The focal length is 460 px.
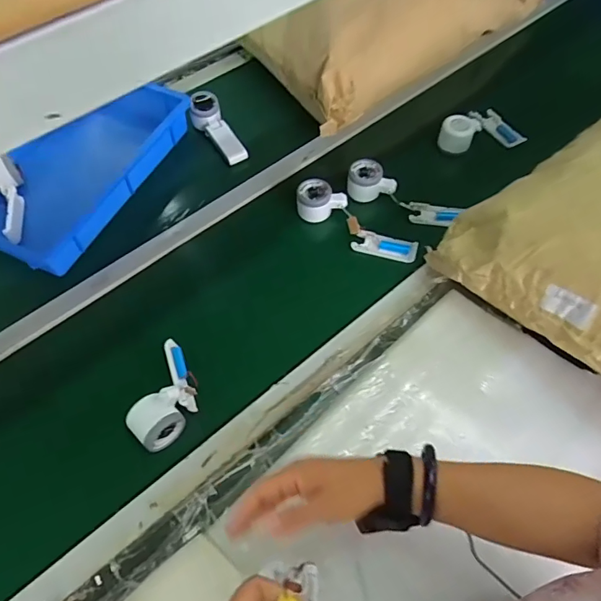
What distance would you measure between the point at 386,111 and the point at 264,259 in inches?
16.74

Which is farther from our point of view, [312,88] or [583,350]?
[312,88]

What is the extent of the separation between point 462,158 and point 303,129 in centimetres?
35.4

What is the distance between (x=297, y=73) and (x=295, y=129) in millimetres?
182

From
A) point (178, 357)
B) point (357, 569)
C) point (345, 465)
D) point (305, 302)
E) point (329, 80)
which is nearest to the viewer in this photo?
point (345, 465)

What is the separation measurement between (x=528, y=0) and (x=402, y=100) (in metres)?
0.378

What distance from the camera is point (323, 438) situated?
60.4 cm

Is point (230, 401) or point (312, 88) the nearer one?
point (230, 401)

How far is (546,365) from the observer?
678 millimetres

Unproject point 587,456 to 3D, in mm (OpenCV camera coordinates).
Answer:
(381, 207, 612)

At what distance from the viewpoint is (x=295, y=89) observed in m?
0.899

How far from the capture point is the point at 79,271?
31.90 inches

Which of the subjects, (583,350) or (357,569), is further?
(583,350)

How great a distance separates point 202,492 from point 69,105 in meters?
0.503

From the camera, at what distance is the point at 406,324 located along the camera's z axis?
0.698 m

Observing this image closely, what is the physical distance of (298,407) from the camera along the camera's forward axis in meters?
0.638

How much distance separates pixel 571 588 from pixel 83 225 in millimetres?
788

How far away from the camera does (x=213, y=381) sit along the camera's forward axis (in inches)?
31.04

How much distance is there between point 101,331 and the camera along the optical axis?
782 millimetres

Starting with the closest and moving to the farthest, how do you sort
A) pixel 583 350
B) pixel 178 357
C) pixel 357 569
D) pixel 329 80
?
pixel 357 569
pixel 583 350
pixel 178 357
pixel 329 80

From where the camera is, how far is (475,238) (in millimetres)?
639

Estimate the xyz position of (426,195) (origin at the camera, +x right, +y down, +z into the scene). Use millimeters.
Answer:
(282, -235, 1033)

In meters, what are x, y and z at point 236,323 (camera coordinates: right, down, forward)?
(-0.109, 0.040, 0.790)
